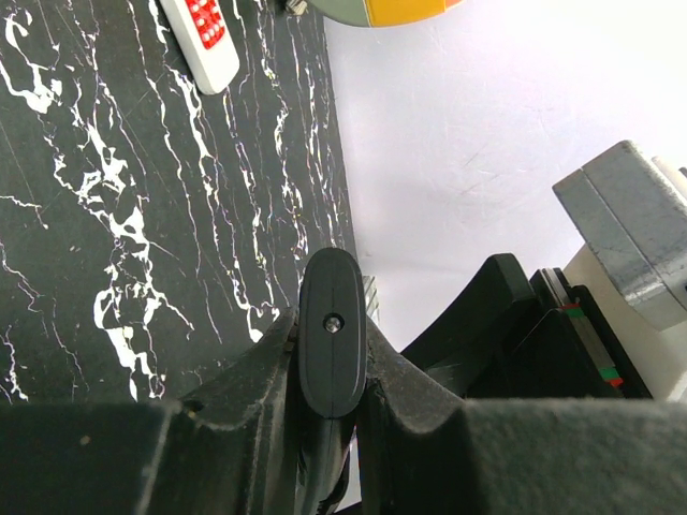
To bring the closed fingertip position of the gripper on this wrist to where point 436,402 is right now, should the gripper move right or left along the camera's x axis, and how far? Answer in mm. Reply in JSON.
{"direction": "right", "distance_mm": 20}

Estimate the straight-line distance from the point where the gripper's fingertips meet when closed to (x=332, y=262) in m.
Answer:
0.05

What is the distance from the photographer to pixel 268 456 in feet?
0.20

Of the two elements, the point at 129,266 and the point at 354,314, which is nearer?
the point at 354,314

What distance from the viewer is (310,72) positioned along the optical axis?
1.976ft

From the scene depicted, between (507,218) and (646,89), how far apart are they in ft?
0.84

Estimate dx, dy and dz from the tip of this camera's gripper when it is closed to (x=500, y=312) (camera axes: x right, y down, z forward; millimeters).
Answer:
(63, 1, 23)

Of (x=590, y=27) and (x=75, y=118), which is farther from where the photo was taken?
(x=590, y=27)

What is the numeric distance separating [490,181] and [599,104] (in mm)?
184

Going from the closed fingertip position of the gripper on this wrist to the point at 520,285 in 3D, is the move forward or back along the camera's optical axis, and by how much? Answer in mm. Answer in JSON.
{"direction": "forward", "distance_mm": 21}

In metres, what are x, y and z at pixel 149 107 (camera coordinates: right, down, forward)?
(-0.122, -0.095, 0.291)

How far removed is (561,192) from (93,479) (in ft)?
0.42

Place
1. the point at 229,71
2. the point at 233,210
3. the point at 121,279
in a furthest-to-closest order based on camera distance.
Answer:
the point at 233,210
the point at 229,71
the point at 121,279

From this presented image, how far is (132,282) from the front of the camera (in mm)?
268

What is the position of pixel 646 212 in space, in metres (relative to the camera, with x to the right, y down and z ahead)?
(0.074, -0.011, 0.113)

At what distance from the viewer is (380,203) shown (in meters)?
0.81

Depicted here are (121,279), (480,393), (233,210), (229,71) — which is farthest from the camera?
(233,210)

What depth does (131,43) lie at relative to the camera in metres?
0.28

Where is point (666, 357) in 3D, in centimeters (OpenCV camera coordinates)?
(9.4, 2.9, 13.6)

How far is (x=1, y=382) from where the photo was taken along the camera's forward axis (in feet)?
0.62

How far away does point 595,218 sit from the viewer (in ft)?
0.40

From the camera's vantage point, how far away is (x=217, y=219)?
0.36 meters

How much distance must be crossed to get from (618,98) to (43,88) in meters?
0.71

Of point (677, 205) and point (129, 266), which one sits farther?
point (129, 266)

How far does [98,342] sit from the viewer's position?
240mm

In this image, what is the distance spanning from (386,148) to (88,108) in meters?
0.58

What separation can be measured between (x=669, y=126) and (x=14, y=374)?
2.611 feet
